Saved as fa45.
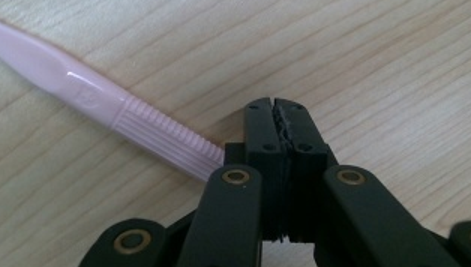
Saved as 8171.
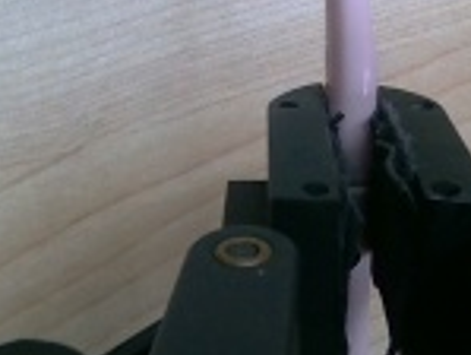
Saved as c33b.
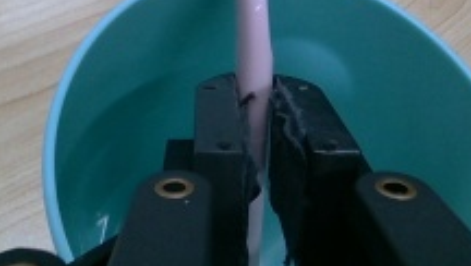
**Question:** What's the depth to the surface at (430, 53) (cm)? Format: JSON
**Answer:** {"estimate_cm": 10.2}

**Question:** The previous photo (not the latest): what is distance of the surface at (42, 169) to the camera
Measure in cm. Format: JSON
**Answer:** {"estimate_cm": 14.6}

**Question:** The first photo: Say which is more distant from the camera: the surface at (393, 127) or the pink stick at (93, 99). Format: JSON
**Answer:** {"estimate": "surface at (393, 127)"}

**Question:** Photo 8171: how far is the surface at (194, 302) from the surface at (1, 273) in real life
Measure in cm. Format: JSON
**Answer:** {"estimate_cm": 8.9}

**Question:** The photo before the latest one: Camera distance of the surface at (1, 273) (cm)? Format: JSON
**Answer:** {"estimate_cm": 14.5}

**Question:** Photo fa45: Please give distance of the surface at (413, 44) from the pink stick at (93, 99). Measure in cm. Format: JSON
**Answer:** {"estimate_cm": 10.9}

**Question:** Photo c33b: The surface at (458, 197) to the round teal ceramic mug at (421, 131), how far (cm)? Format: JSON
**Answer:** {"estimate_cm": 1.7}

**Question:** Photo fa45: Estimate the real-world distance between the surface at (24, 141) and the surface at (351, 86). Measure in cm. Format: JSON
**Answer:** {"estimate_cm": 10.6}

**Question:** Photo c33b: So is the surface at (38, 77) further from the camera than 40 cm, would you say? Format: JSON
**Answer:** {"estimate": false}

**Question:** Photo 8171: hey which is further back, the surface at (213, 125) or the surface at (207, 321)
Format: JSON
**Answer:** {"estimate": "surface at (213, 125)"}

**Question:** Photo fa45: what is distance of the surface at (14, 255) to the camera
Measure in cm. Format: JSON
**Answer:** {"estimate_cm": 10.4}

